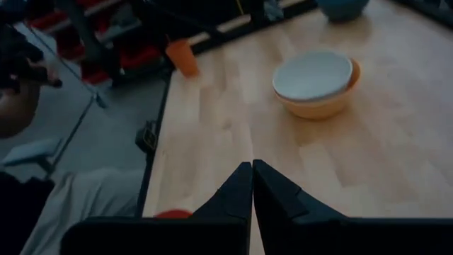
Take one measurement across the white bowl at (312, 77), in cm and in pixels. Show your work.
Physical size ≈ 14.7 cm
Edges: (273, 85), (352, 67)
Size in pixels = √((352 − 273)² + (85 − 67)²) = 81 px
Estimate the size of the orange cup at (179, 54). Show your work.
Physical size ≈ 12.5 cm
Edges: (174, 41), (189, 77)
Size in pixels = √((189 − 174)² + (77 − 41)²) = 39 px
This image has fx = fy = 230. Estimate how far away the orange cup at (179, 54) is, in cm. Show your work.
Distance = focal length × physical size ÷ size in pixels = 230 × 12.5 ÷ 39 = 73.7 cm
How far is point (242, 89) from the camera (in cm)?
62.7
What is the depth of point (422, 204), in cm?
30.7
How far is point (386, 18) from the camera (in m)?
0.603
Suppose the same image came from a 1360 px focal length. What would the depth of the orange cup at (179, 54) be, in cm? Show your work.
Distance = focal length × physical size ÷ size in pixels = 1360 × 12.5 ÷ 39 = 435.9 cm
